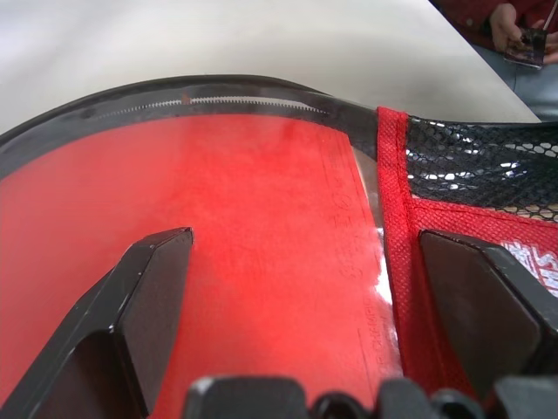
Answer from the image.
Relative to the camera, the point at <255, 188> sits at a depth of 12.8 cm.
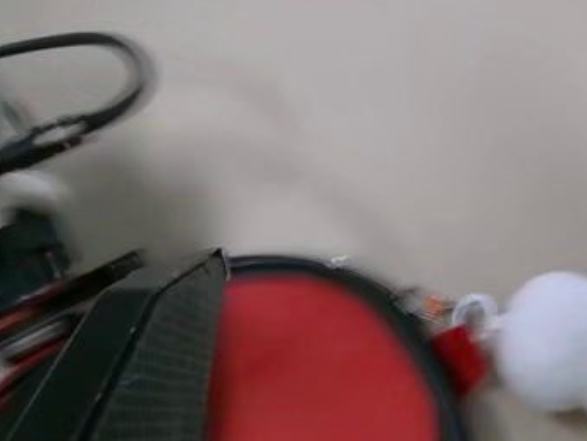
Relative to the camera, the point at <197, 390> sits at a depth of 9.0 cm.
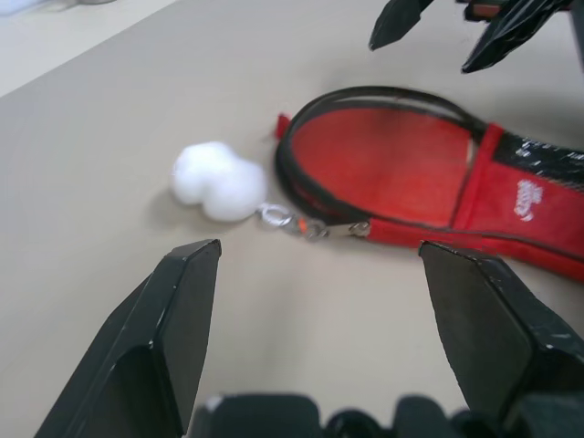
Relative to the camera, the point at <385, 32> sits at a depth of 23.9 cm.
